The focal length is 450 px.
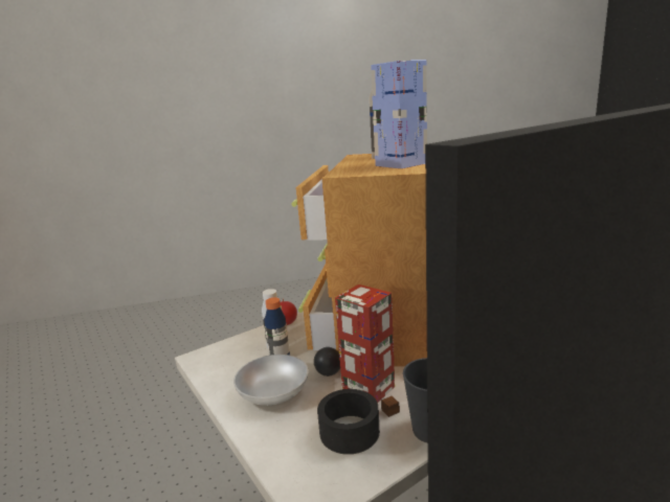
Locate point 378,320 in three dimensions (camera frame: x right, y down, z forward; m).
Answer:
(0.074, 0.118, 0.761)

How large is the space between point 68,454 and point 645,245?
7.697ft

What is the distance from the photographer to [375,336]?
2.497 ft

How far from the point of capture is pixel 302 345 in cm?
101.0

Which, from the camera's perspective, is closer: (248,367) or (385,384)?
(385,384)

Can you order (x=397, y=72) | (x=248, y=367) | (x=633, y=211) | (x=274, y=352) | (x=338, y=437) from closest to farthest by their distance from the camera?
1. (x=633, y=211)
2. (x=338, y=437)
3. (x=397, y=72)
4. (x=248, y=367)
5. (x=274, y=352)

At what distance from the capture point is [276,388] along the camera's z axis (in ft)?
2.820

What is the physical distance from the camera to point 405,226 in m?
0.806

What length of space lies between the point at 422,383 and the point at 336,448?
0.173 metres

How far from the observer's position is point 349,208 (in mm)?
813

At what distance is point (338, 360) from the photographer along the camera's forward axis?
873 millimetres

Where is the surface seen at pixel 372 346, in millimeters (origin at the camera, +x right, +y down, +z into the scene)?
(63, 162, 759)

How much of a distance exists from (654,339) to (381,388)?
1.580 ft

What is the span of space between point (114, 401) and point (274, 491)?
6.685ft

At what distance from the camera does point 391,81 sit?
2.629 ft

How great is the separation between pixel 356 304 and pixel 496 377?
49.0cm

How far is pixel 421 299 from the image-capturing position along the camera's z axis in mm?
848

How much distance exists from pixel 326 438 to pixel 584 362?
475mm

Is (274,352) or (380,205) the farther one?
(274,352)

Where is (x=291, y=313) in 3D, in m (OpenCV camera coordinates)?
(-0.105, 0.150, 1.082)

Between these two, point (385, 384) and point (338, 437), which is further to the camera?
point (385, 384)

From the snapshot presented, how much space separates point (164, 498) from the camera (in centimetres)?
171.9

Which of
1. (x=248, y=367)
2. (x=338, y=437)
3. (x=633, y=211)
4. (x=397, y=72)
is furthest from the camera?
(x=248, y=367)
